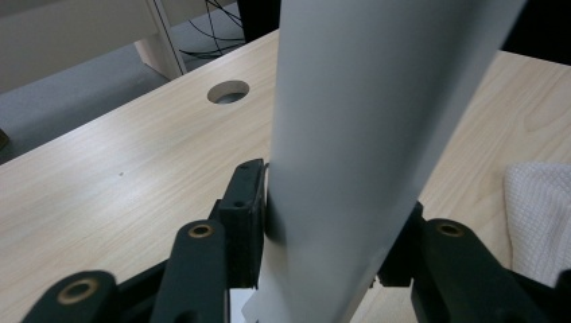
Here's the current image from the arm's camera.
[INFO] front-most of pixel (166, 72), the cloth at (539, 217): The cloth at (539, 217).
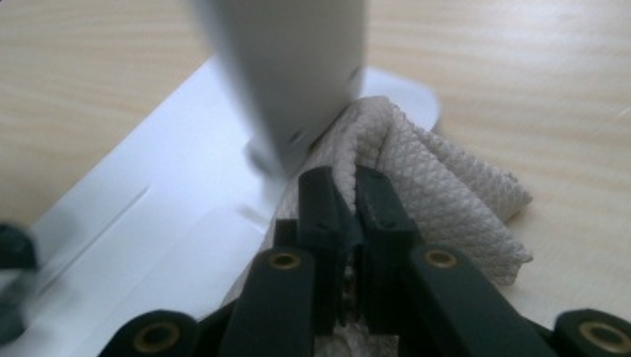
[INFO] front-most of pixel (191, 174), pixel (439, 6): Pixel (191, 174).
